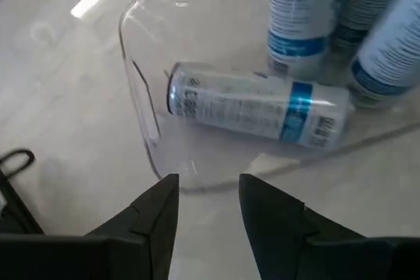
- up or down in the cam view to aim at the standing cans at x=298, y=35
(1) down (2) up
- 2
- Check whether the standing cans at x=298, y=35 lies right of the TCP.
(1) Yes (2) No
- 1
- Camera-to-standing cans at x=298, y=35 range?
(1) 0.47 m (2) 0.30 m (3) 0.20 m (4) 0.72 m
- 3
